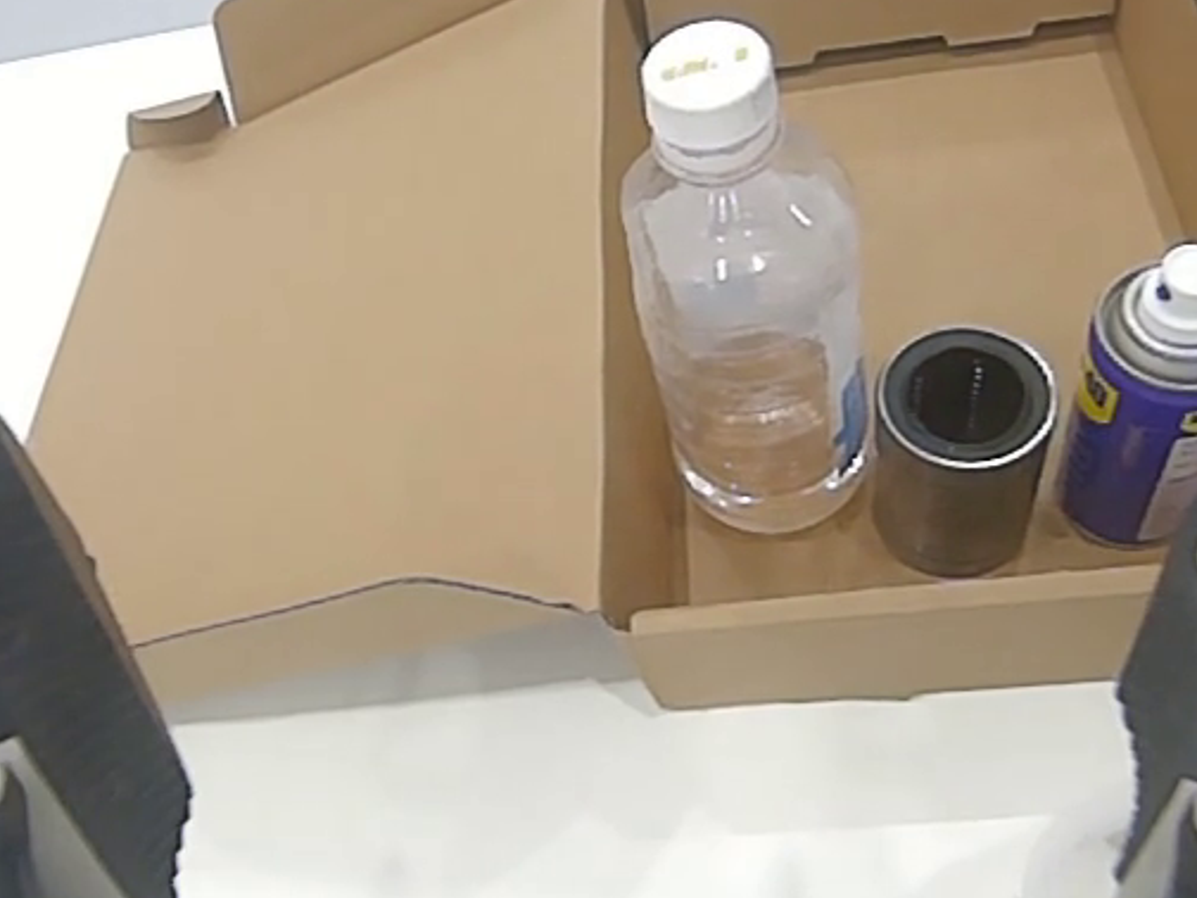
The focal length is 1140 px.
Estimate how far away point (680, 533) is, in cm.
39.4
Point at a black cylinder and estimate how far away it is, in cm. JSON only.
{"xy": [970, 409], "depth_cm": 33.5}
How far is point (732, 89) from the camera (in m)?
0.271
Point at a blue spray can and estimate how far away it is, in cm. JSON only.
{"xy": [1169, 400], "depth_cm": 29.5}
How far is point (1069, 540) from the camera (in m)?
0.371
